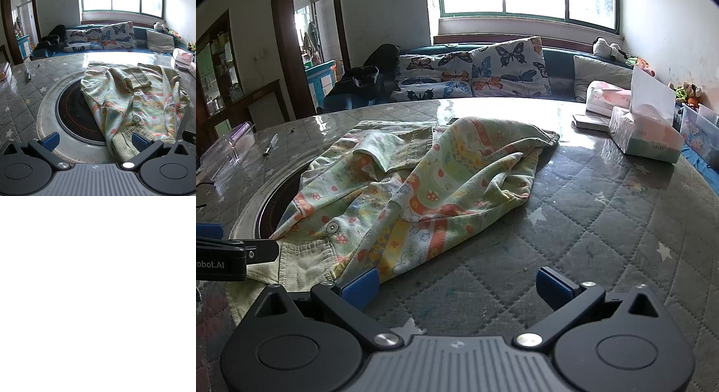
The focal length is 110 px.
Q: How far away from the viewer does the round burner located at (74, 111) sit? Report lengths in inches.
A: 10
Q: hey which is further back, the point at (34, 65) or the point at (14, 105)
A: point at (34, 65)
Q: What's the straight distance from the shirt located at (134, 99) over to the round burner located at (74, 111)? Report lengths in inches.
A: 6
Q: Estimate how far from the lens the point at (131, 84) is. Report lengths in inches.
A: 11
Q: Is distance camera to the shirt located at (134, 99) smaller than 7 inches? Answer yes or no.
A: no
Q: Quick one: depth of the point at (98, 102)? Report lengths in inches.
A: 10
